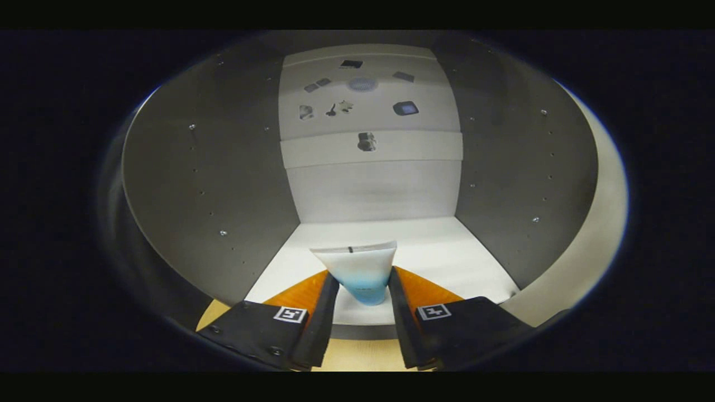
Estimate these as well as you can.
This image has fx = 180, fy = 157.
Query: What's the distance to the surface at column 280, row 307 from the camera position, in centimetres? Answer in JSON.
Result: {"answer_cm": 7.1}
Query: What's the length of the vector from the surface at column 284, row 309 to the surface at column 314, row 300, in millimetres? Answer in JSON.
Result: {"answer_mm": 22}
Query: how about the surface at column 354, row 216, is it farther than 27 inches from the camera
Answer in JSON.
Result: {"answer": false}
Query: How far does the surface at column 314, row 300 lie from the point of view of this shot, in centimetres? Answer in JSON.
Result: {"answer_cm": 8.9}
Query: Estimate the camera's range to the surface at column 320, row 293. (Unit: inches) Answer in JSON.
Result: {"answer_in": 3.9}
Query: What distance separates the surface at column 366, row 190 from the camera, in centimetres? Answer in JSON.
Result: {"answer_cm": 40.5}
